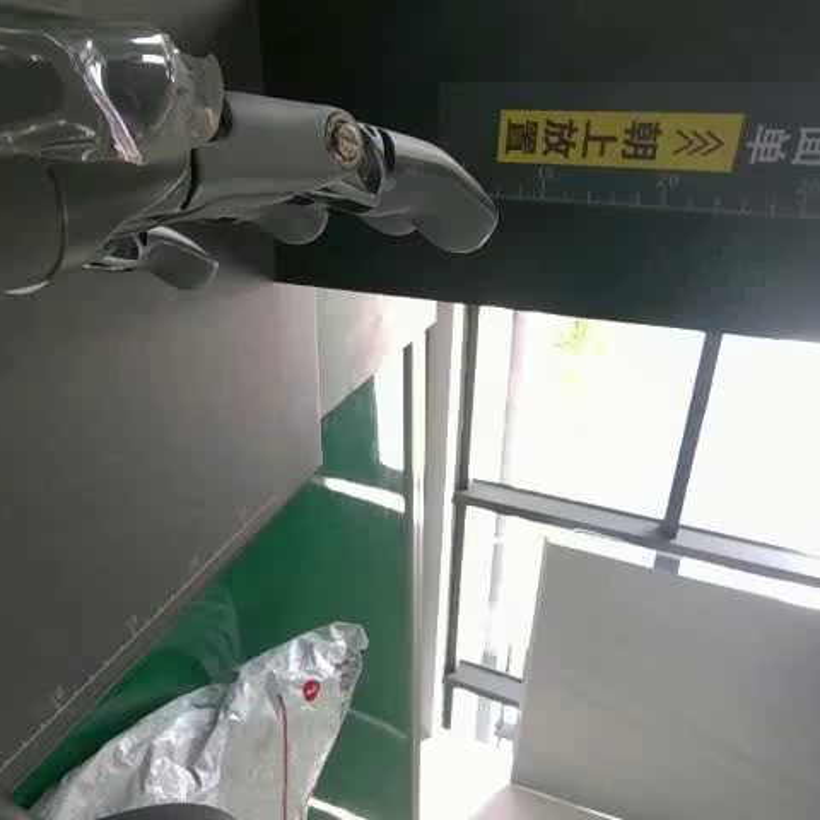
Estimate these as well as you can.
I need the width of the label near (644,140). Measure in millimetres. To grasp the label near (644,140), the gripper must open about 23 mm.
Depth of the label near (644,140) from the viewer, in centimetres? From where the picture was taken, the label near (644,140) is about 31.0 cm away.
